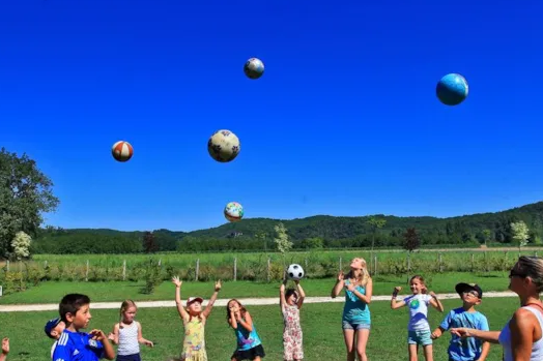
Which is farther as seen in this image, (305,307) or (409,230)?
(409,230)

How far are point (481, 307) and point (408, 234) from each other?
3200 cm

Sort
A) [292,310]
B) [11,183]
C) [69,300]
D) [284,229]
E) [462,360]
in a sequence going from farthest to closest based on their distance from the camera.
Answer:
[11,183]
[284,229]
[292,310]
[462,360]
[69,300]

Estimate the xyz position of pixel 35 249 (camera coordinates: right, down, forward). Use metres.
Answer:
(-32.72, 9.76, 72.10)

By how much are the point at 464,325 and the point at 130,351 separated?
4.71m

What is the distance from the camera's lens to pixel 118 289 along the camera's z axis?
30.4 m

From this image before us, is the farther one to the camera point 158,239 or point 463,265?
point 158,239

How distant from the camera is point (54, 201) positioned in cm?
6467

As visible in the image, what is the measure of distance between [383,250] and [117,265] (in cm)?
3933

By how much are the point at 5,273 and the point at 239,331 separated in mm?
28488

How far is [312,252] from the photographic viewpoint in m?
47.9

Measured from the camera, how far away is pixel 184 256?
50.6 meters

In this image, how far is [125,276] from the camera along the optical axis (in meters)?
36.2

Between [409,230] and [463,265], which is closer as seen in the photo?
[463,265]

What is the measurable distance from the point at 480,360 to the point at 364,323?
7.40ft

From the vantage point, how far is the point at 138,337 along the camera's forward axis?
310 inches

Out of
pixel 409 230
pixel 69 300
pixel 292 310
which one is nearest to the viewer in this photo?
pixel 69 300

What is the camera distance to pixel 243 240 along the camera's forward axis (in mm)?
76397

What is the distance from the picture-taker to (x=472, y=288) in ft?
22.6

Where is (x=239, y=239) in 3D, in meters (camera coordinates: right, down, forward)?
(-4.72, 8.91, 77.94)

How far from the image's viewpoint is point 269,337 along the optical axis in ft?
46.0

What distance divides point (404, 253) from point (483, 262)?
13242 millimetres

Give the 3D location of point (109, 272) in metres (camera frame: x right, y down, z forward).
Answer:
(-11.37, 6.52, 36.45)
